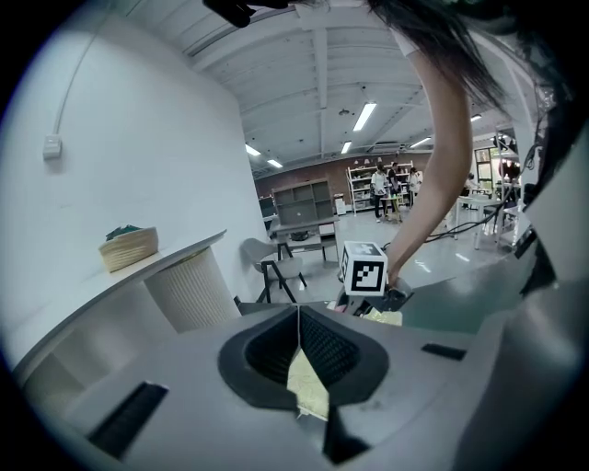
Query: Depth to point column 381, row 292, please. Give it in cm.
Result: 20.1 cm.
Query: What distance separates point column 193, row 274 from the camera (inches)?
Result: Depth: 14.8 in.
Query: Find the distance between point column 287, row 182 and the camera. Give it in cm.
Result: The camera is 463.9 cm from point column 287, row 182.
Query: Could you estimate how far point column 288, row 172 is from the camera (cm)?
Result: Close to 461.7 cm.
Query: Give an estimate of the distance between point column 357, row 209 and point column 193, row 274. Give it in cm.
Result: Looks like 538.5 cm.
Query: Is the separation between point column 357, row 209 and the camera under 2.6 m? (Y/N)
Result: N
